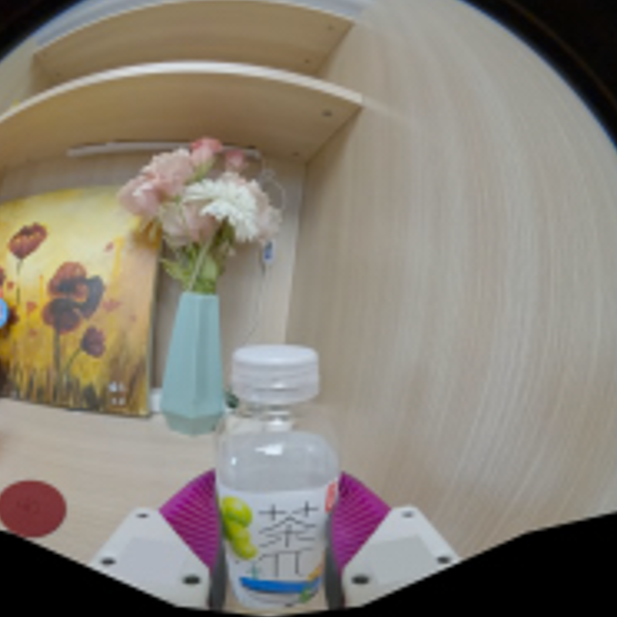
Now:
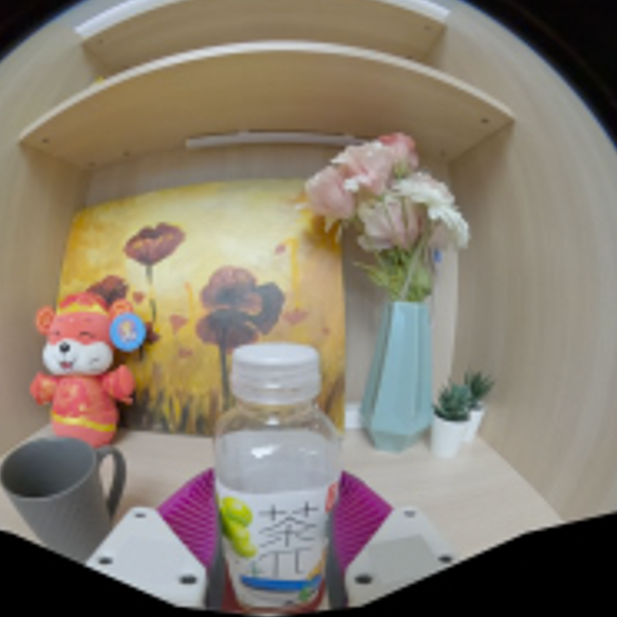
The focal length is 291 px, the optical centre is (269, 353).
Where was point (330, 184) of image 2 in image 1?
[135, 189]
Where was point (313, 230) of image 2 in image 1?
[139, 230]
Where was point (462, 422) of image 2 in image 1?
hidden
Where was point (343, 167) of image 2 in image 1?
[148, 173]
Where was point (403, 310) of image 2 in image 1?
[189, 300]
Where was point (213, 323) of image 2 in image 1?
[53, 309]
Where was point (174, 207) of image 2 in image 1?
[46, 209]
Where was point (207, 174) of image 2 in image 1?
[79, 179]
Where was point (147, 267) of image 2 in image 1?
[19, 260]
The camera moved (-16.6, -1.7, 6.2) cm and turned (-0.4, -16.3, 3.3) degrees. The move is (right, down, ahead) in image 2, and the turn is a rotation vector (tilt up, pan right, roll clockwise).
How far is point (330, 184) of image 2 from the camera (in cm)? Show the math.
Match in image 1: (135, 189)
Lens distortion: too large to triangulate
Depth by eye ~ 28.7 cm
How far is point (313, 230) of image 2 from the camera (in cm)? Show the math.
Match in image 1: (139, 230)
Lens distortion: too large to triangulate
Depth by eye ~ 39.7 cm
